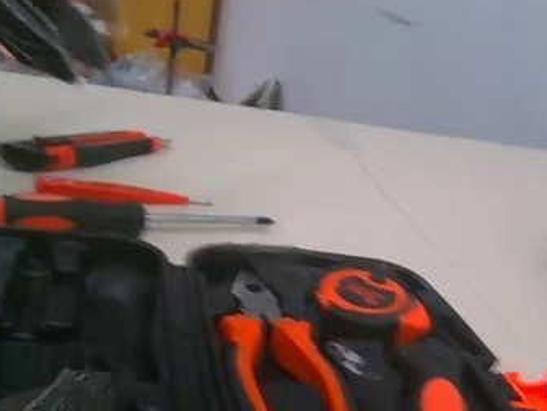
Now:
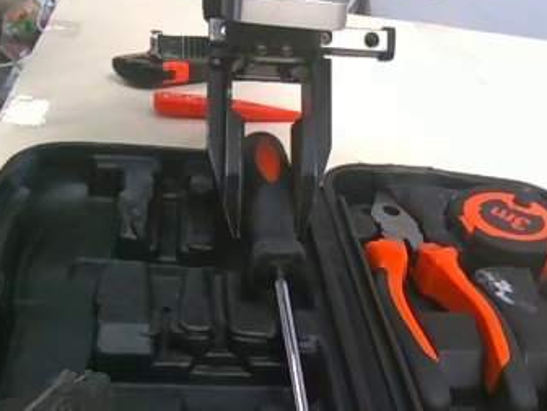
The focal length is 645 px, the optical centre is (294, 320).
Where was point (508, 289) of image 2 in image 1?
[356, 359]
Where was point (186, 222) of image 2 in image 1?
[48, 300]
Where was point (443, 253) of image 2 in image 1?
[297, 327]
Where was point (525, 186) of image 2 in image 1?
[382, 264]
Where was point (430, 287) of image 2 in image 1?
[282, 360]
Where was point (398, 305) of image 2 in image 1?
[243, 377]
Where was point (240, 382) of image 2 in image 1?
out of view
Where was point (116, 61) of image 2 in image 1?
[1, 146]
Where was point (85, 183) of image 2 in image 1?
out of view
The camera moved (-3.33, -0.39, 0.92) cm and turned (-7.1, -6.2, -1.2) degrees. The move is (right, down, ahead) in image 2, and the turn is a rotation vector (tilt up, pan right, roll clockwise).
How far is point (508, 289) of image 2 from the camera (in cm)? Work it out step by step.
Match in image 1: (356, 359)
Lens distortion: small
Corrected for the turn = (356, 359) rotated by (7.1, 6.2, 1.2) degrees = (428, 281)
Parallax in x = 428 - 508 = -80 px
Pixels from centre = 428 - 294 = 134 px
Depth = (focal length * move right - pixels from centre * move ahead) / parallax = (645 * (-3.33) - 134 * 0.92) / (-80) = (-2147.85 - 123.28) / (-80) = -2271.13 / (-80) = 28.4 cm
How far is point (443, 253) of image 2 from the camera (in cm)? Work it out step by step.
Match in image 1: (297, 327)
Lens distortion: small
Corrected for the turn = (297, 327) rotated by (7.1, 6.2, 1.2) degrees = (368, 247)
Parallax in x = 368 - 443 = -75 px
Pixels from centre = 368 - 294 = 74 px
Depth = (focal length * move right - pixels from centre * move ahead) / parallax = (645 * (-3.33) - 74 * 0.92) / (-75) = (-2147.85 - 68.08) / (-75) = -2215.93 / (-75) = 29.5 cm
